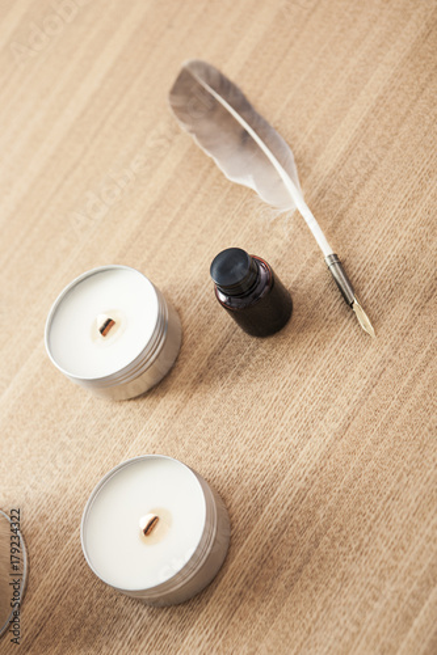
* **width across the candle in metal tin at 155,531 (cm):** 7.1
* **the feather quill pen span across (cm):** 4.0
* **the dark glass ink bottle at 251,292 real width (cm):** 3.0
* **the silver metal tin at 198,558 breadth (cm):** 6.4
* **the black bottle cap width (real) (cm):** 2.4
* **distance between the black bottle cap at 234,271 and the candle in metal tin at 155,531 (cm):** 13.5
